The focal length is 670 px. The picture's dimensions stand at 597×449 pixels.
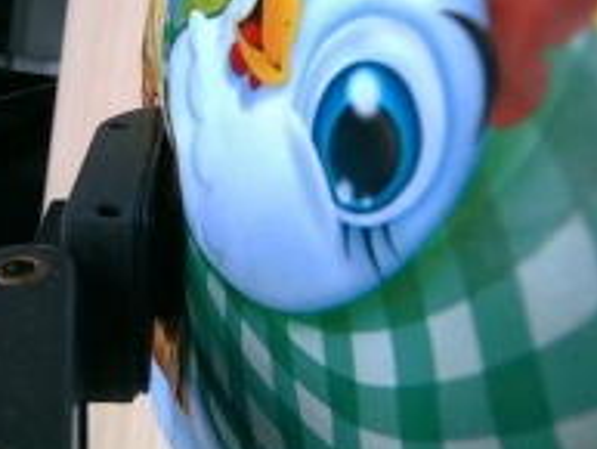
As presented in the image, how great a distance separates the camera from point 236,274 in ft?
0.26

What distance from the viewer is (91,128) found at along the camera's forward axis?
1.429 ft

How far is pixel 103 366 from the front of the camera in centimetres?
9.5

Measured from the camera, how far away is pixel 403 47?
5.7 cm

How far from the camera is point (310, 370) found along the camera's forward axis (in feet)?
0.23

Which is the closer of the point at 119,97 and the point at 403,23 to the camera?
the point at 403,23

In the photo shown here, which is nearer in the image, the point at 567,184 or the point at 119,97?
the point at 567,184

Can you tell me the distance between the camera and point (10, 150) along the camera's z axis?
1814mm

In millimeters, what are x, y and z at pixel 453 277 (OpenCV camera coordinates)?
(12, 4, 57)

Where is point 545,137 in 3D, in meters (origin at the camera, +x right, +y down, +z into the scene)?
(0.018, -0.006, 0.050)

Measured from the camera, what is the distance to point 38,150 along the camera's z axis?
74.26 inches

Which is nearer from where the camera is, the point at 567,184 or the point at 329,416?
the point at 567,184

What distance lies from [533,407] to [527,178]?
18 millimetres

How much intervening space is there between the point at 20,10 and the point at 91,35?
127.8 centimetres

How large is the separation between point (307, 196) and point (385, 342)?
0.02 metres

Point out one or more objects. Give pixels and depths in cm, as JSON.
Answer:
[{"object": "pouch", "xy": [431, 261], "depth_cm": 5.9}]

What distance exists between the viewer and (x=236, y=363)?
8.2 cm
